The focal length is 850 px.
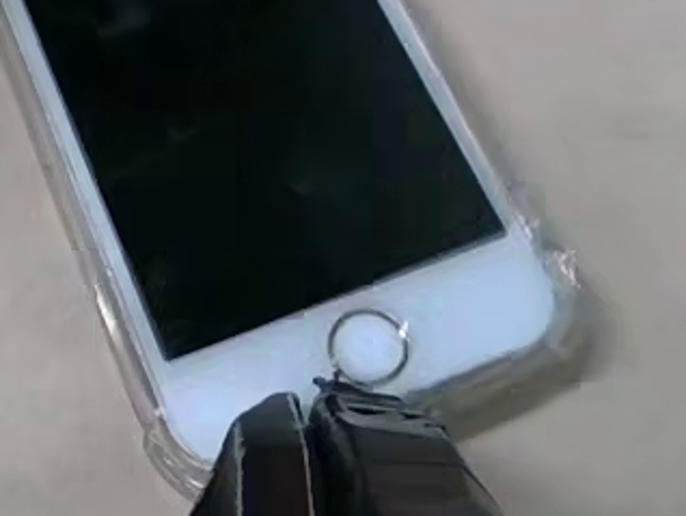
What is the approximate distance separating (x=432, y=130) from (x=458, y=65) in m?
0.020

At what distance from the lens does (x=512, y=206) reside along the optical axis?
11.7 centimetres

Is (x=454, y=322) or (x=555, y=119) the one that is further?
(x=555, y=119)

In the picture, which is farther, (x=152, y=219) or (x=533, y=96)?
(x=533, y=96)

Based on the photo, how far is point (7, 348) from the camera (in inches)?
4.53

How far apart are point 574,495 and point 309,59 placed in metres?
0.070

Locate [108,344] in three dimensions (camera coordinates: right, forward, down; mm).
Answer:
(-33, 117, 12)

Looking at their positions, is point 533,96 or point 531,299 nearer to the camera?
point 531,299

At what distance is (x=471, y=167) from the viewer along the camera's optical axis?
0.391ft

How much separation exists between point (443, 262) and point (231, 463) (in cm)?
5.0

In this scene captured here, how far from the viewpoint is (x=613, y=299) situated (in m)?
0.125

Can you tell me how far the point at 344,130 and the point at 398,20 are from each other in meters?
0.020

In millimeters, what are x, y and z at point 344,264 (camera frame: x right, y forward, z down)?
(0, 113, 1)

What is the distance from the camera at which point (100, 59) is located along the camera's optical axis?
4.82 inches

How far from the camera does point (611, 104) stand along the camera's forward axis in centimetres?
13.5

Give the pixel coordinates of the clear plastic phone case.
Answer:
(566, 307)

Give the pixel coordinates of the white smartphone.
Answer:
(236, 119)

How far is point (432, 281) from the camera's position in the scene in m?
0.112

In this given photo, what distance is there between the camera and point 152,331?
4.22 inches
